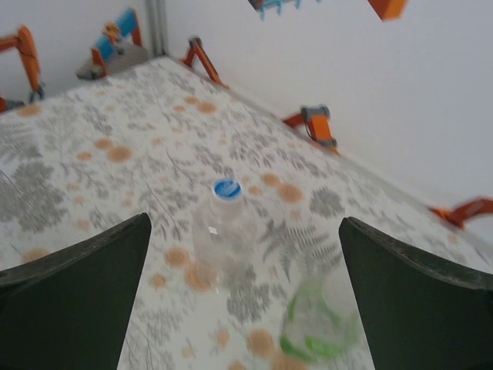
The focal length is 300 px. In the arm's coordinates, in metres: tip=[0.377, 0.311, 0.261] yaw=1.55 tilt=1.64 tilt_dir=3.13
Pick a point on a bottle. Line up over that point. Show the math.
Bottle: pixel (229, 212)
Going straight down, the gripper lands at: (224, 359)
Offset right in the picture ≈ -0.006 m
Offset up in the picture ≈ 0.087 m
Picture right, in the arm's axes = (cos(yaw), sin(yaw)) = (cos(1.55), sin(1.55)) = (0.021, 1.000)
Picture up, in the arm's axes = (-sin(yaw), cos(yaw)) = (-1.000, 0.021)
Move = offset right · picture right + offset up · picture up = -0.006 · (0.021, 1.000) + 0.087 · (-1.000, 0.021) = (-0.087, -0.004) m
Goal = tip + move = (0.377, 0.311) + (-0.087, -0.004) = (0.290, 0.307) m
Distance to move = √((-0.087)² + (-0.004)²) = 0.087 m
Already lined up (within 0.02 m)? 0.087 ≥ 0.02, so no
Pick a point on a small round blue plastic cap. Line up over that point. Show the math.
Small round blue plastic cap: pixel (226, 188)
Going straight down, the gripper lands at: (224, 359)
Offset right in the picture ≈ -0.010 m
Offset up in the picture ≈ 0.098 m
Picture right, in the arm's axes = (cos(yaw), sin(yaw)) = (cos(1.55), sin(1.55)) = (0.021, 1.000)
Picture up, in the arm's axes = (-sin(yaw), cos(yaw)) = (-1.000, 0.021)
Move = offset right · picture right + offset up · picture up = -0.010 · (0.021, 1.000) + 0.098 · (-1.000, 0.021) = (-0.098, -0.008) m
Goal = tip + move = (0.377, 0.311) + (-0.098, -0.008) = (0.279, 0.303) m
Distance to move = √((-0.098)² + (-0.008)²) = 0.098 m
Already lined up (within 0.02 m)? 0.098 ≥ 0.02, so no
